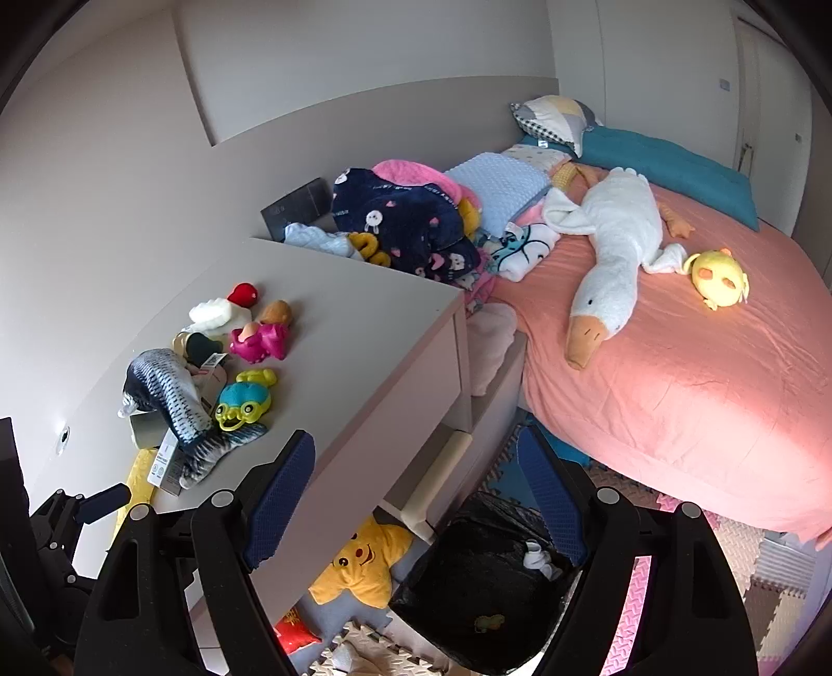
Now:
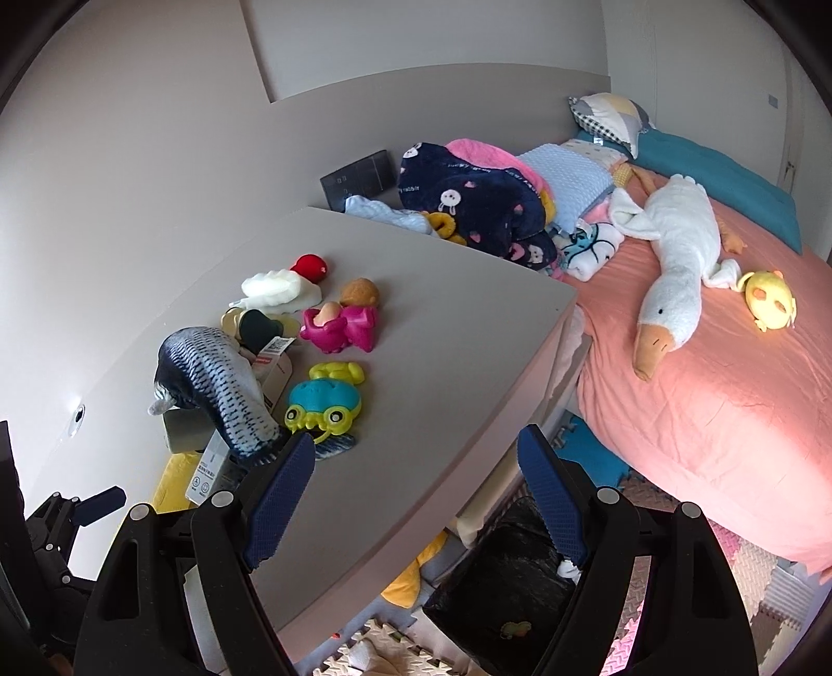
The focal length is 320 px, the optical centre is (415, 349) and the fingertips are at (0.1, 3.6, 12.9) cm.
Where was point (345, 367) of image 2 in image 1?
[261, 372]
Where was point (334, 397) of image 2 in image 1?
[248, 394]
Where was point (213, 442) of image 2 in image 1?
[167, 437]
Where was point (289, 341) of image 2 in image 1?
[222, 356]
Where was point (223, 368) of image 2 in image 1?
[170, 378]
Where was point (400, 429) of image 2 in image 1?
[299, 417]
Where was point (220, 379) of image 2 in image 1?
[168, 386]
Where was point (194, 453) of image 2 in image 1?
[154, 448]
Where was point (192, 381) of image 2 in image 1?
[149, 389]
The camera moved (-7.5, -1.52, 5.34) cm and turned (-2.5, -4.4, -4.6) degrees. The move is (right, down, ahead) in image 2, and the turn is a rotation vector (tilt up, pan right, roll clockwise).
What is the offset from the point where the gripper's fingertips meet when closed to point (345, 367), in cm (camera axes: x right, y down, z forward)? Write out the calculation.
Same point in image 1: (261, 372)
Lens distortion: too large to triangulate
Estimated depth ≈ 24.3 cm
Right of the camera = (x − centre x) × depth ÷ focal length = (345 − 415) × 24.3 ÷ 320 = -5.3 cm
Down from the camera = (y − centre y) × depth ÷ focal length = (367 − 349) × 24.3 ÷ 320 = 1.4 cm
From the fingertips = (right, down, depth) − fingertips = (-5.3, 1.4, 24.3) − (0.1, 3.6, 12.9) = (-5.4, -2.2, 11.4) cm
Between the fingers? no
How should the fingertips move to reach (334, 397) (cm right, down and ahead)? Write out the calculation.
Same point in image 1: (248, 394)
Lens distortion: too large to triangulate
Estimated depth ≈ 21.2 cm
Right of the camera = (x − centre x) × depth ÷ focal length = (334 − 415) × 21.2 ÷ 320 = -5.4 cm
Down from the camera = (y − centre y) × depth ÷ focal length = (397 − 349) × 21.2 ÷ 320 = 3.2 cm
From the fingertips = (right, down, depth) − fingertips = (-5.4, 3.2, 21.2) − (0.1, 3.6, 12.9) = (-5.5, -0.4, 8.3) cm
Between the fingers? no
